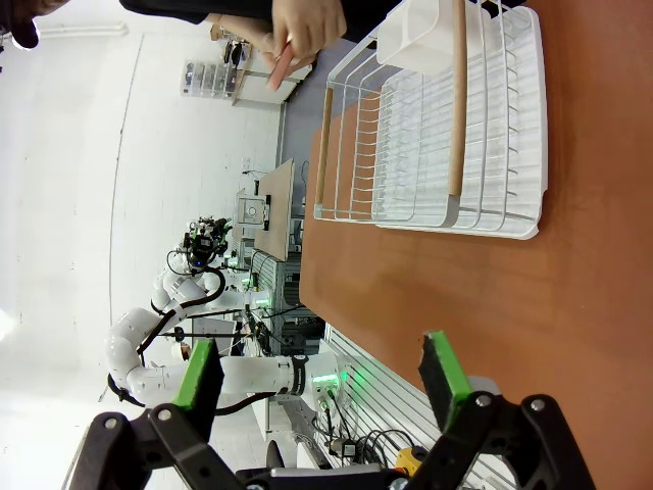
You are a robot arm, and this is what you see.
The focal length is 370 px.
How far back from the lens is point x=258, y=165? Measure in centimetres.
579.0
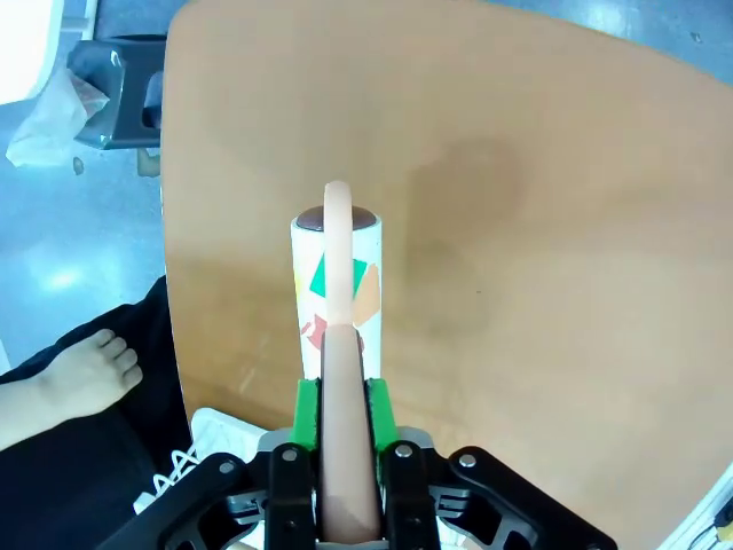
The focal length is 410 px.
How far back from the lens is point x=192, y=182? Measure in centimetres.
28.5
